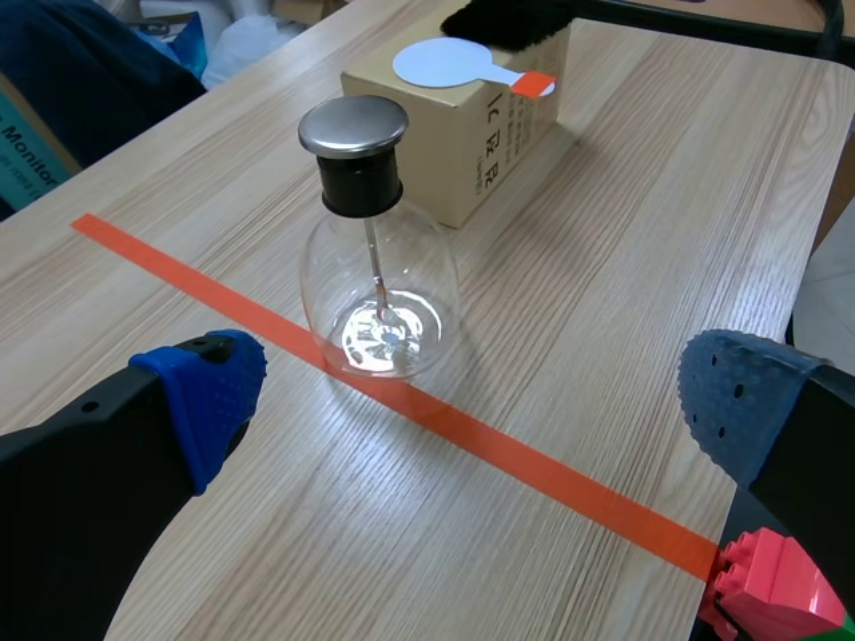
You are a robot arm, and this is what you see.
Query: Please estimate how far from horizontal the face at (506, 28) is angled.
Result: 12°
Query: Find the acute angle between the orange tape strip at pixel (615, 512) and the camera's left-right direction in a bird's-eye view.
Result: 33°
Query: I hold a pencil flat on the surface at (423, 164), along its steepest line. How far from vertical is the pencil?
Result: 0°
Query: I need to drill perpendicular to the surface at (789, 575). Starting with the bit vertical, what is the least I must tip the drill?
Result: 32°
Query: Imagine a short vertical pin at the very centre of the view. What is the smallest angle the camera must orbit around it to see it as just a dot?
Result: 38°
